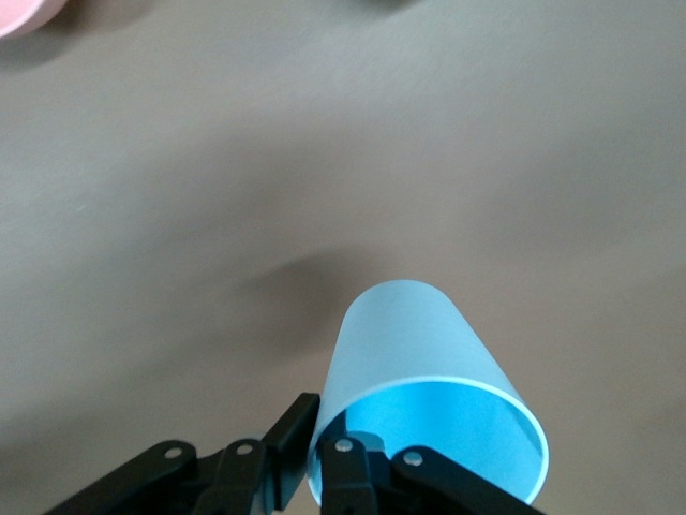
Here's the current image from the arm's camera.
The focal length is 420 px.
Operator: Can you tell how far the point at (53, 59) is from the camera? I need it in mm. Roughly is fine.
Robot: About 265 mm.
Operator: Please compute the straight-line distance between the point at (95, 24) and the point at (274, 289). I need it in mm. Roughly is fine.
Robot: About 211 mm.
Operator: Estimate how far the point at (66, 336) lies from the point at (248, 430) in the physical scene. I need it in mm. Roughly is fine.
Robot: About 175 mm.
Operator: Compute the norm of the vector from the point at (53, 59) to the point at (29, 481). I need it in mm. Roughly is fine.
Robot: About 387 mm.
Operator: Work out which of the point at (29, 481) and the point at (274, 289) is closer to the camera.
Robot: The point at (274, 289).
